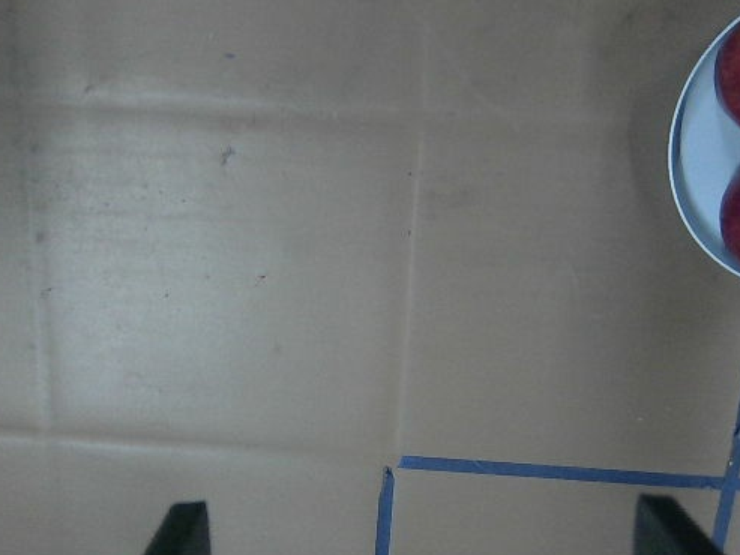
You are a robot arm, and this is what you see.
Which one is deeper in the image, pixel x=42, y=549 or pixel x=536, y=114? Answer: pixel x=42, y=549
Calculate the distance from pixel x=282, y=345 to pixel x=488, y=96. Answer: about 0.208 m
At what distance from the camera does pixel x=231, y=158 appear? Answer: about 0.436 m
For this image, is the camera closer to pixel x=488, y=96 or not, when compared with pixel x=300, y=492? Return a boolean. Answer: true
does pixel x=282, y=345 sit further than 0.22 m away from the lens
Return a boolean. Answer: true
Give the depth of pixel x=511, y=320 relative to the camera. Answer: about 0.457 m
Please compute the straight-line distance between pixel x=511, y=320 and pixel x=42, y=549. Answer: about 0.382 m
